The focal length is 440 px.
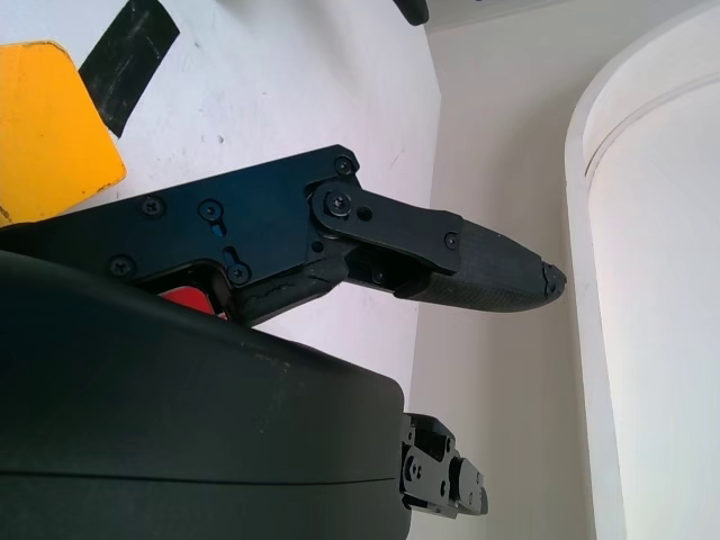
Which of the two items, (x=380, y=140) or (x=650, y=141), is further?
(x=650, y=141)

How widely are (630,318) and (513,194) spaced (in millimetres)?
386

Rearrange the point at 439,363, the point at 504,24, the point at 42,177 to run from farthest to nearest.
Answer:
the point at 504,24
the point at 439,363
the point at 42,177

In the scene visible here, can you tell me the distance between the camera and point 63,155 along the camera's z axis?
0.470 feet

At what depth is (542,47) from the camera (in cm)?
123.7

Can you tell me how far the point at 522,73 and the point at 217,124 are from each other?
3.793 ft

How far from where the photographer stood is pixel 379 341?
0.58 metres

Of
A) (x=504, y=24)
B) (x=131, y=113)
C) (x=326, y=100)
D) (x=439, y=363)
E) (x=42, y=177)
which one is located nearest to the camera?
(x=42, y=177)

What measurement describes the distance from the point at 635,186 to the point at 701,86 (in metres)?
0.31

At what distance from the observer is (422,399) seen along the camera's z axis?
94.5 centimetres

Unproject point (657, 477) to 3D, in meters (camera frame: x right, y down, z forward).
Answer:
(0.481, 0.344, 0.730)

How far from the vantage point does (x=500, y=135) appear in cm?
115.2

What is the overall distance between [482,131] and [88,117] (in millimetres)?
1145

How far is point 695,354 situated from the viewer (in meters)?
0.79

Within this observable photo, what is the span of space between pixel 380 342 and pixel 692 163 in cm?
85.7

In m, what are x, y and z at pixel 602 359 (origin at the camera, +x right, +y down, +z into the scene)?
(0.377, 0.142, 0.709)

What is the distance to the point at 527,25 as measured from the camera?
4.255 feet

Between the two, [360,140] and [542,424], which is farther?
[542,424]

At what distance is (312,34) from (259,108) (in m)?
0.13

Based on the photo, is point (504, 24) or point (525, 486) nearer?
point (525, 486)

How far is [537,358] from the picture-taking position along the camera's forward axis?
0.90 metres

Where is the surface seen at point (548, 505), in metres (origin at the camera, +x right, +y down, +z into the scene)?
(0.320, 0.419, 0.783)

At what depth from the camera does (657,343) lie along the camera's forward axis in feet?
2.69
